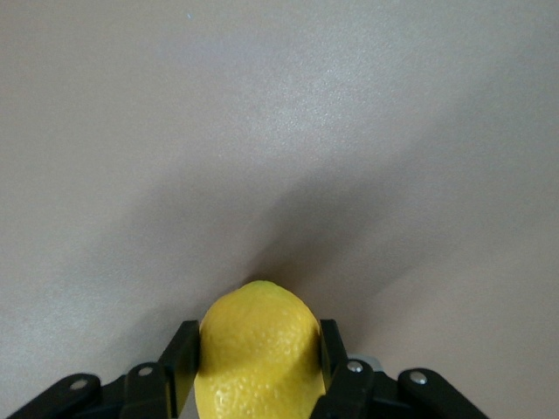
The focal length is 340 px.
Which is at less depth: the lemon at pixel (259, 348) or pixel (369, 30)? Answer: The lemon at pixel (259, 348).
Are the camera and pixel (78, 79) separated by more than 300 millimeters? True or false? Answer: False.
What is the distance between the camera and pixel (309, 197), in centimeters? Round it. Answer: 19 centimeters.
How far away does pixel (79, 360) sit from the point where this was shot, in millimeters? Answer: 198 millimeters.
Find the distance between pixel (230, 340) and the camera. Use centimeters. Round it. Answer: 14 centimeters.
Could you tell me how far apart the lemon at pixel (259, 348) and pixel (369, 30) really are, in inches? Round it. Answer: 6 inches.
